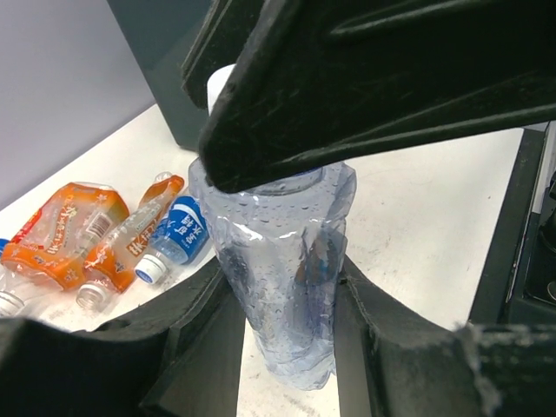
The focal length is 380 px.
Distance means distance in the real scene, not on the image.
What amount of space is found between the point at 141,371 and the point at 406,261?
454 millimetres

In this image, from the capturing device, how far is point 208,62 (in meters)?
0.123

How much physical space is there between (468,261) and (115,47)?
27.81 inches

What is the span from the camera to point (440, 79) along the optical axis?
0.236 feet

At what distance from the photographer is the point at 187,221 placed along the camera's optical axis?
1.583 feet

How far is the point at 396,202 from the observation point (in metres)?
0.535

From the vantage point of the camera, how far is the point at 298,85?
70mm

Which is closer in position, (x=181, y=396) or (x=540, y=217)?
(x=181, y=396)

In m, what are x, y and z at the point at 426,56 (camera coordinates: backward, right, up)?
(-0.069, 0.028, 0.029)

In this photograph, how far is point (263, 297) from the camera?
0.346 feet

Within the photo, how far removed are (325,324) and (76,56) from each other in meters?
0.721

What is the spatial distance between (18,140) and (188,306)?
2.256 ft

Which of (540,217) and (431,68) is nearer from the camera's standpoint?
(431,68)

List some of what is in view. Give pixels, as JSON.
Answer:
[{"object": "crumpled clear bottle", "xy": [283, 261]}]

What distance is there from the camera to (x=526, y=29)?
0.221 ft

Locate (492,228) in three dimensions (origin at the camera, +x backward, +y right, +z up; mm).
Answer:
(-481, 285, -27)

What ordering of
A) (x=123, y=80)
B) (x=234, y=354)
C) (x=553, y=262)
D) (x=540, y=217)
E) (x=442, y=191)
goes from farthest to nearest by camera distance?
(x=123, y=80) > (x=442, y=191) > (x=540, y=217) > (x=553, y=262) > (x=234, y=354)

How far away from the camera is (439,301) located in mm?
419
